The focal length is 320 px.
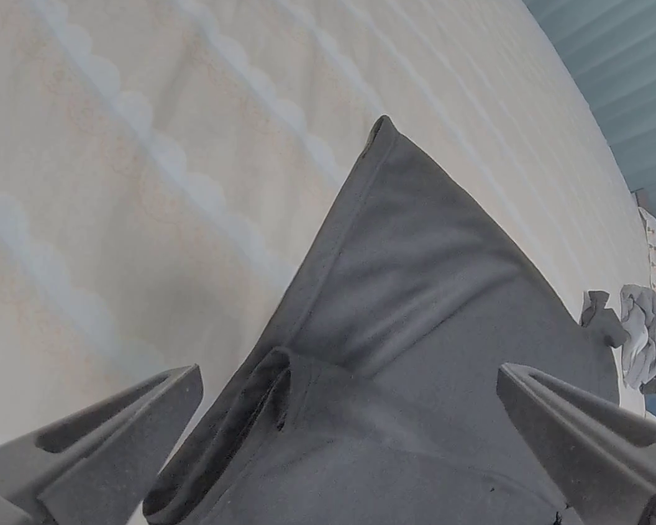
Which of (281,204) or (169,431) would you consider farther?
(281,204)

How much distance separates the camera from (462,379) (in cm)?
22.1

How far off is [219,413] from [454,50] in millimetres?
436

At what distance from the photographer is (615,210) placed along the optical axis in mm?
682

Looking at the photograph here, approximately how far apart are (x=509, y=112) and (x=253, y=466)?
478 millimetres

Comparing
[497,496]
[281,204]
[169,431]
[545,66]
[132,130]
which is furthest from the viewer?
[545,66]

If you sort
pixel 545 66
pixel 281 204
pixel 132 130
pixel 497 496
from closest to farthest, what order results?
1. pixel 132 130
2. pixel 281 204
3. pixel 497 496
4. pixel 545 66

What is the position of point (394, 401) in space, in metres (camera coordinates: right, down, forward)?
(0.039, 0.084, 0.188)

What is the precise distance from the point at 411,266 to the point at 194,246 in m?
0.136

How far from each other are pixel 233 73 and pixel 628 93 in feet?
5.670

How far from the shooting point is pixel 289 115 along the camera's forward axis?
18.9 centimetres

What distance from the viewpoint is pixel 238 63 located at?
173 millimetres

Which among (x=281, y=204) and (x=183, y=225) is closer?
(x=183, y=225)

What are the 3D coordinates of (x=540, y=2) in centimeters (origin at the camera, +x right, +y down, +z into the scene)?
(89.3, -106.2, 91.2)

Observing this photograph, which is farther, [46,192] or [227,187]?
[227,187]

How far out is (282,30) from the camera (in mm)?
195

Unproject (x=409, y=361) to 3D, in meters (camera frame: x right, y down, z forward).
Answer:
(0.050, 0.063, 0.198)

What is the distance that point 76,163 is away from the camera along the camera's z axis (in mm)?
121

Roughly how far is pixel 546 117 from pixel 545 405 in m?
0.615

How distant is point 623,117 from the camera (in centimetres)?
105.2

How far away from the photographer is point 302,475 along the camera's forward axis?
0.497 feet

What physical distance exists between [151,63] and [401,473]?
0.916 ft

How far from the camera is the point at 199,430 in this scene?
0.444 ft
